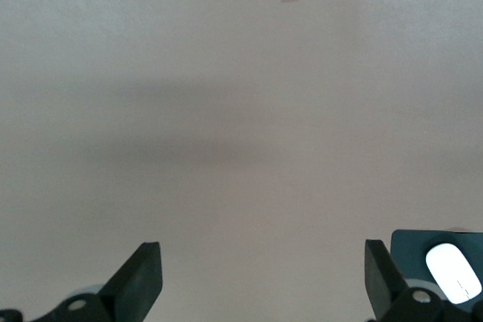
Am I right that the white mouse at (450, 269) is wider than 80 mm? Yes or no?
no

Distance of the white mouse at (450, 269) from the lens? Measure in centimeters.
53.2 cm

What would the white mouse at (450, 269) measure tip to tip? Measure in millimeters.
104 mm

